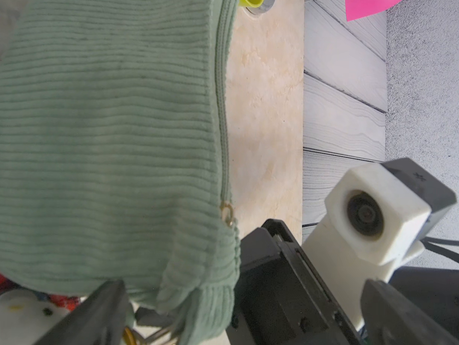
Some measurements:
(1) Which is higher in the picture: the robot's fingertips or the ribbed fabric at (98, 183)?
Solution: The ribbed fabric at (98, 183).
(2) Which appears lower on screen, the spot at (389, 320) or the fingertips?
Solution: The spot at (389, 320).
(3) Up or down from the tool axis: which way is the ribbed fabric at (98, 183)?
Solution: Up.
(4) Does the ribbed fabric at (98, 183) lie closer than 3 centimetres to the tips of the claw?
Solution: Nope.
